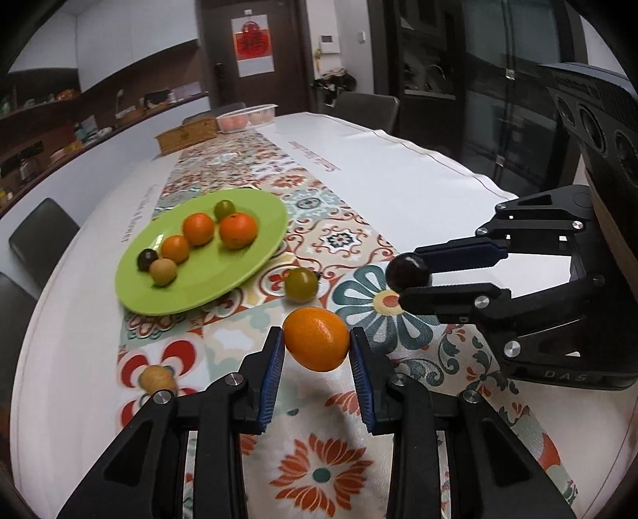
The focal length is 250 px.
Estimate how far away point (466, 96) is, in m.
0.91
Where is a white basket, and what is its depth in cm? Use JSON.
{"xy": [255, 116], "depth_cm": 80.7}
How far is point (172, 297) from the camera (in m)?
0.19
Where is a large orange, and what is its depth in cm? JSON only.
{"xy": [315, 335], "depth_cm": 11.1}
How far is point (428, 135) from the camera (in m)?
1.84
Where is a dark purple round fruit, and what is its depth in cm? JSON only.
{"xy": [406, 271], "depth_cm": 12.9}
